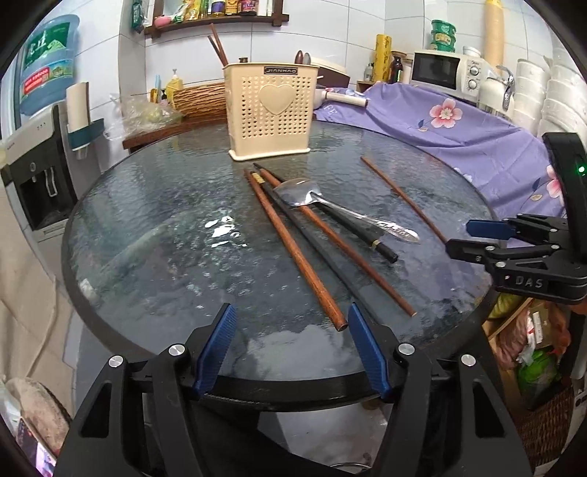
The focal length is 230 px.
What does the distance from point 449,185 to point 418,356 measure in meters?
0.381

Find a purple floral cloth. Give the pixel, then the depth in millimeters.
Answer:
(458, 132), 618 millimeters

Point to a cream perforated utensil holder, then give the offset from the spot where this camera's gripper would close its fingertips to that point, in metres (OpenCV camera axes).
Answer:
(270, 111), offset (-0.034, -0.237, 0.162)

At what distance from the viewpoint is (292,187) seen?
233 millimetres

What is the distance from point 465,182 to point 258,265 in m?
0.456

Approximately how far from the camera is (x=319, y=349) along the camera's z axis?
115mm

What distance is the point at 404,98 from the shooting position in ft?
2.766

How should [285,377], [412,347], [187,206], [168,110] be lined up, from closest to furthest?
1. [412,347]
2. [285,377]
3. [187,206]
4. [168,110]

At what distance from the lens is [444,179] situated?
347 mm

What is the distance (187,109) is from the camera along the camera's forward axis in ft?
2.317

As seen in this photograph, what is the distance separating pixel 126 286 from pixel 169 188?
0.546ft

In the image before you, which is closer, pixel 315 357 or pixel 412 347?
pixel 412 347

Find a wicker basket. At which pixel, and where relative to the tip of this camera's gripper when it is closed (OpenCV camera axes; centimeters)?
(200, 98), offset (-35.4, -59.8, 53.6)

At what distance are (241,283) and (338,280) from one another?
0.067 meters

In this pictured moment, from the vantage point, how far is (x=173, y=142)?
46.6cm

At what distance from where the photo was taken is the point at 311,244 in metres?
0.181

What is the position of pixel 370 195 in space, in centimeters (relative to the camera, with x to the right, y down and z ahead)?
(9.4, -6.3, 25.8)

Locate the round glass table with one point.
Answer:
(154, 235)

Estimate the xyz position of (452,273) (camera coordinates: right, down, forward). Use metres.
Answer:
(0.140, 0.024, 0.161)

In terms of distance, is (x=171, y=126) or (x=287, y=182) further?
(x=171, y=126)

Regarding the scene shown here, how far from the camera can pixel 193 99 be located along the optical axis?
2.189 ft

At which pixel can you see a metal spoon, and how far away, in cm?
(299, 193), 22.4 cm

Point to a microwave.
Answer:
(445,72)
